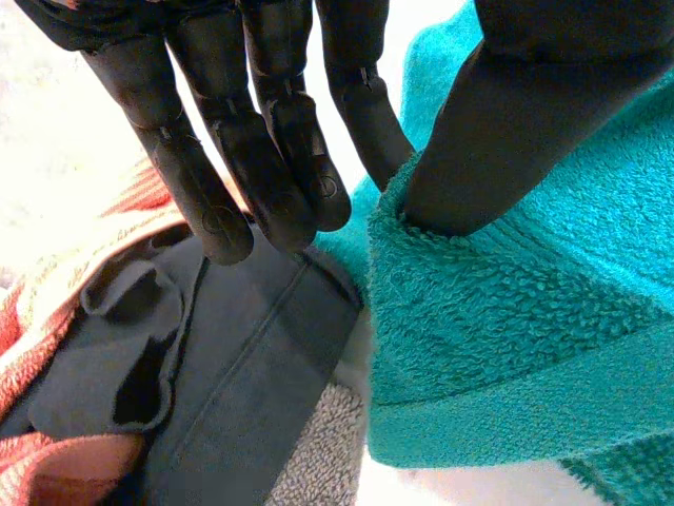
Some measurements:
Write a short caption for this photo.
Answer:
Black robotic hand among assorted fabrics
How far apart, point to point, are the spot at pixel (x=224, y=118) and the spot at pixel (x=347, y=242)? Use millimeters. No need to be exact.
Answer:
Approximately 103mm.
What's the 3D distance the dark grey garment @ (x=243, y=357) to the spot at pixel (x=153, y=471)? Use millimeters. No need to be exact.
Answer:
Best guess: 52mm.
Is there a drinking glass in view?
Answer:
No, there isn't.
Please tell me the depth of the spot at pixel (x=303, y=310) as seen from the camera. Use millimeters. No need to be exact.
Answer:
188mm or so.
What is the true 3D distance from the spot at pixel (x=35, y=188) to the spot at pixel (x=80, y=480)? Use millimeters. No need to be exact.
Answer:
About 549mm apart.
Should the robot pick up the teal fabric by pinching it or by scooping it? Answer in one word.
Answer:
Pinching
